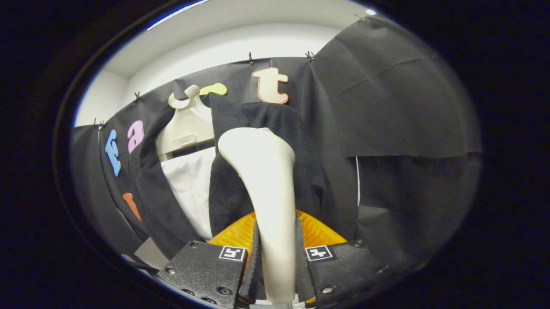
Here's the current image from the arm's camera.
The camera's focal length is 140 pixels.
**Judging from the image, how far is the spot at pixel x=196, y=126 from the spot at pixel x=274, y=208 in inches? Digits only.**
7

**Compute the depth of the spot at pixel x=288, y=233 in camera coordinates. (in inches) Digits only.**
4

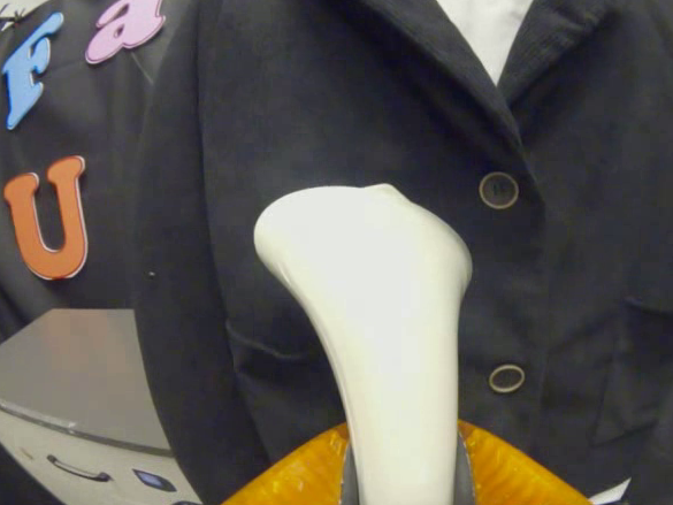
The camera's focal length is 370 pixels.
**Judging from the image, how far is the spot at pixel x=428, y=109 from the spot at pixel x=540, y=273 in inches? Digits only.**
5

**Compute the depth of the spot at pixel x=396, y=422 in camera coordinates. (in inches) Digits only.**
4

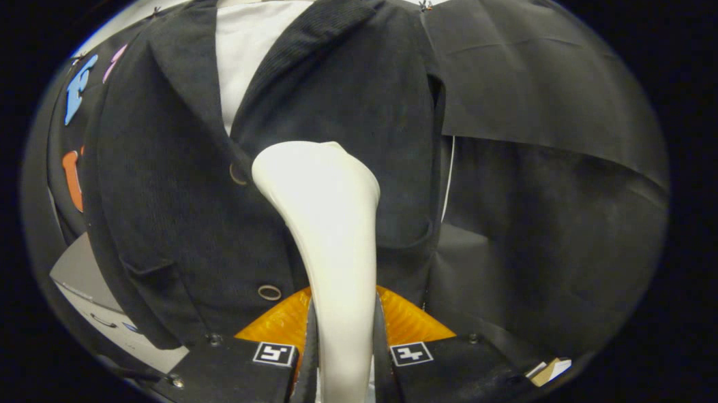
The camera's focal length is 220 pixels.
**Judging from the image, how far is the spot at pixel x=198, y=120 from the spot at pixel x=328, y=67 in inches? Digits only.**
5

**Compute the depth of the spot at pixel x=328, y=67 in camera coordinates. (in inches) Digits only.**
6

